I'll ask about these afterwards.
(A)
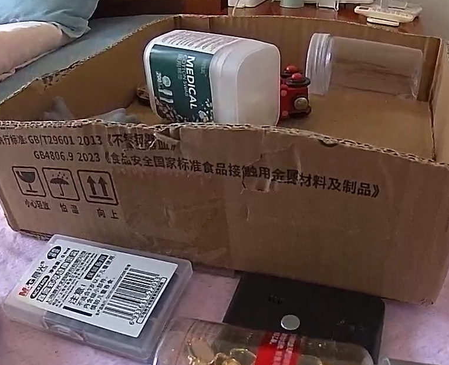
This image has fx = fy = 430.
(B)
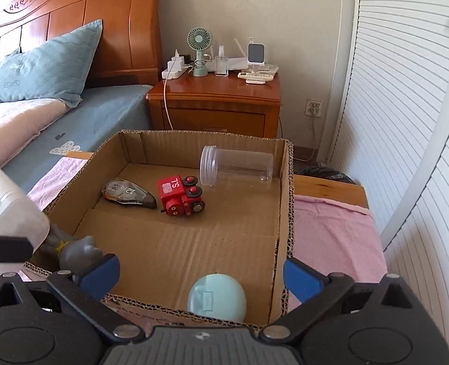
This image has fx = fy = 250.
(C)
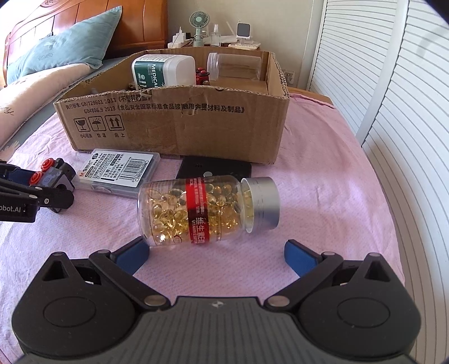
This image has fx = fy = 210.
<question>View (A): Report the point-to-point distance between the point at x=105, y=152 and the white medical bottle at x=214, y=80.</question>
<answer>The distance is about 8.9 cm.</answer>
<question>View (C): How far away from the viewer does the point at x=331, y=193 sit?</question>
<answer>I'd estimate 18.7 cm.</answer>
